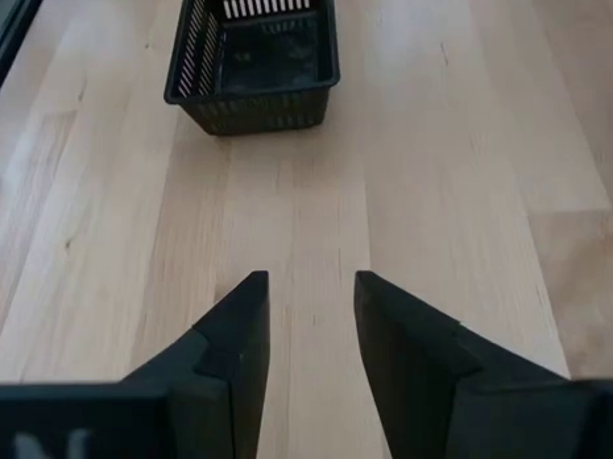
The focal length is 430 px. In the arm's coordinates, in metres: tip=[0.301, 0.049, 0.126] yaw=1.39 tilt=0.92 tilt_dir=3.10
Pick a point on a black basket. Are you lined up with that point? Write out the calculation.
Black basket: pixel (255, 74)
Spot straight below the gripper: (349, 389)
Gap right in the picture ~ -0.054 m
Gap up in the picture ~ 0.235 m
Picture right, in the arm's axes = (cos(yaw), sin(yaw)) = (cos(1.39), sin(1.39)) = (0.180, 0.984)
Picture up, in the arm's axes = (-sin(yaw), cos(yaw)) = (-0.984, 0.180)
Move = gap right * picture right + gap up * picture up = -0.054 * (0.180, 0.984) + 0.235 * (-0.984, 0.180) = (-0.241, -0.011) m
New position = tip + move = (0.301, 0.049) + (-0.241, -0.011) = (0.060, 0.038) m
Length of the move = sqrt((-0.241)**2 + (-0.011)**2) = 0.241 m
Lined up (within 0.02 m)? 0.241 >= 0.02, so no
